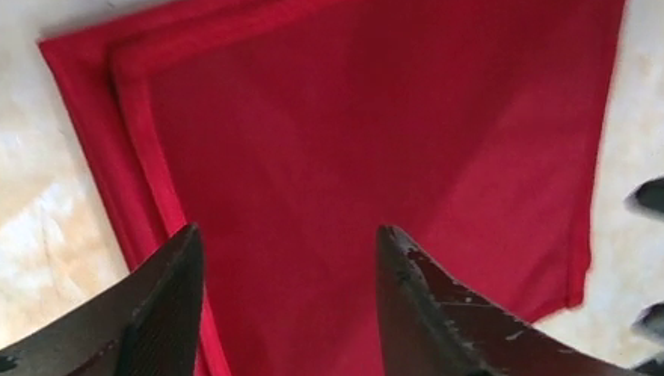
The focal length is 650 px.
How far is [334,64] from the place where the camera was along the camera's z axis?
0.216 meters

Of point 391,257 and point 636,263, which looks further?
point 636,263

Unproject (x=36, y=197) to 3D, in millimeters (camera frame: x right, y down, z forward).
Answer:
(-86, 3, 184)

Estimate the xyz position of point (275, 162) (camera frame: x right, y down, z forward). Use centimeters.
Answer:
(-2.0, -0.9, 22.3)

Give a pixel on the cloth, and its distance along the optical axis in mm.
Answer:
(365, 114), 236 mm

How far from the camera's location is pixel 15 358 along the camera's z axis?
0.075 meters

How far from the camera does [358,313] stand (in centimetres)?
28.9

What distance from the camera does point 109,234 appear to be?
0.204 metres

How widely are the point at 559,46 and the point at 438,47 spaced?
0.070 meters

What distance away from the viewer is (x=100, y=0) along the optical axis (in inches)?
6.61

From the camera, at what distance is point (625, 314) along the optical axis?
1.492 ft

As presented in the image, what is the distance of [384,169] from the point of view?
0.837 feet

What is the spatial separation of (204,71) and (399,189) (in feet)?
0.346

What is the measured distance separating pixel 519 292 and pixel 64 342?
309mm

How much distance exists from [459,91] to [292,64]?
0.268 ft

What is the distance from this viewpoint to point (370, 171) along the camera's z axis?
0.252m

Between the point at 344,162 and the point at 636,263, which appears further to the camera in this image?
the point at 636,263

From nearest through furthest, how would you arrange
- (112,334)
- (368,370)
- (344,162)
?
(112,334)
(344,162)
(368,370)
